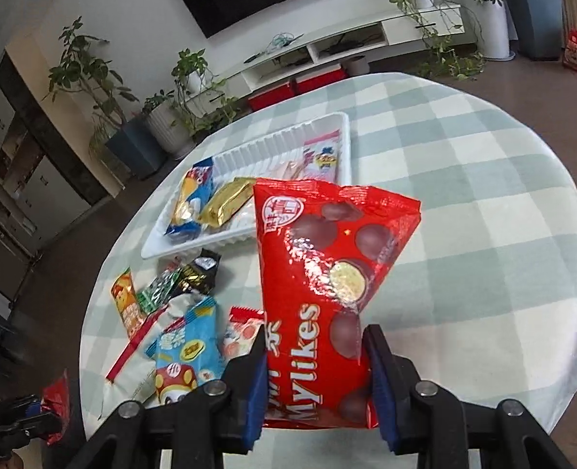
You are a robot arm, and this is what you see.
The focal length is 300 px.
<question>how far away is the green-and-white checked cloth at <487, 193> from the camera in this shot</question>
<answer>around 20.4 cm</answer>
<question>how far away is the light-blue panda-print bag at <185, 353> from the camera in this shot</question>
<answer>around 19.1 cm</answer>
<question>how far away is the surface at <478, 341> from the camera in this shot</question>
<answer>around 13.9 cm</answer>
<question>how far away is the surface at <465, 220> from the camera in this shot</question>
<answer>around 19.9 cm</answer>
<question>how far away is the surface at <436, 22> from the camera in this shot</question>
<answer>around 124.8 cm</answer>
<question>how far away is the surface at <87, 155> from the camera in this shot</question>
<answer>around 237.5 cm</answer>
